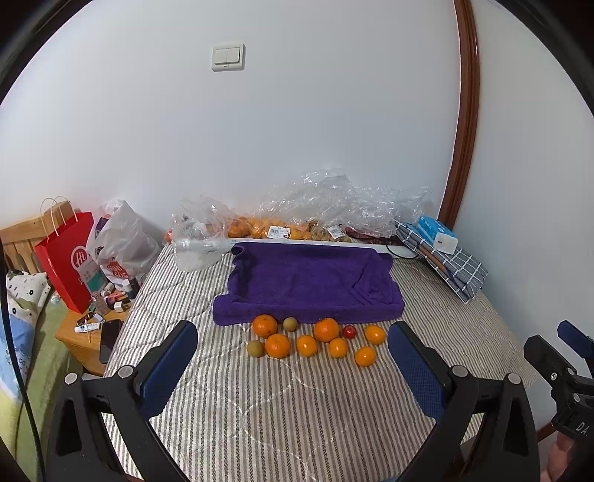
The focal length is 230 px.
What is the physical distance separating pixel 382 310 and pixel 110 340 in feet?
2.482

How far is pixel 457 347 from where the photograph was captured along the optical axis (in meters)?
0.346

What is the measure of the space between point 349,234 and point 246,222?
30.3 cm

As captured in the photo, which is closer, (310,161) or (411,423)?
(411,423)

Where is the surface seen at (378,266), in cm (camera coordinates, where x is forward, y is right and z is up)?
(51.6, 20.2, -2.2)

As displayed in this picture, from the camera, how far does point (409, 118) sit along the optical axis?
1.838 ft

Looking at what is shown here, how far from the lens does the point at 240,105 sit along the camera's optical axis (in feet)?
1.665

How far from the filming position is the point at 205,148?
22.04 inches

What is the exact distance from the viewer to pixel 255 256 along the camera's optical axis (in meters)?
0.535

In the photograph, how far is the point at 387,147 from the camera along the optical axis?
61.4cm

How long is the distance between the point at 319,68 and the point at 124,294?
0.912m

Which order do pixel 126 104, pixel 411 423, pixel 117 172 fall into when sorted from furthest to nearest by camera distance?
pixel 117 172 → pixel 126 104 → pixel 411 423

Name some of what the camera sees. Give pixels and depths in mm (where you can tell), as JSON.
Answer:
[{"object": "fruits", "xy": [315, 339]}, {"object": "purple towel", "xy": [308, 286], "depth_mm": 478}, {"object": "striped bed", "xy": [297, 408], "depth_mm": 266}]

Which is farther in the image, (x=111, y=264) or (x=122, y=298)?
(x=122, y=298)

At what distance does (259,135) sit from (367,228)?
0.399 metres

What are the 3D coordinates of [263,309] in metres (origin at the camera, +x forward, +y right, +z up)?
(0.379, -0.050, -0.089)

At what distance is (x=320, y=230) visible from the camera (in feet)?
2.047

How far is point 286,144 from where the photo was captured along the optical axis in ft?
1.929
